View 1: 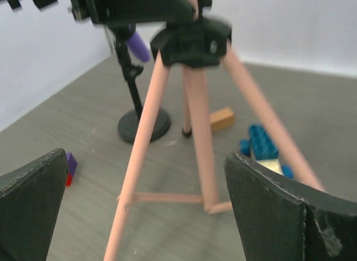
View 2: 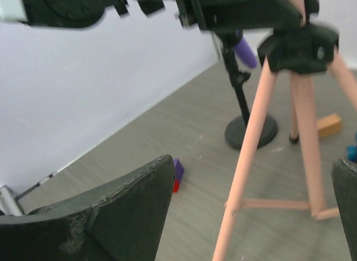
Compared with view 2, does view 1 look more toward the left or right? right
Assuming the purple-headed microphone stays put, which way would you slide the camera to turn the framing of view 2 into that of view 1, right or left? right
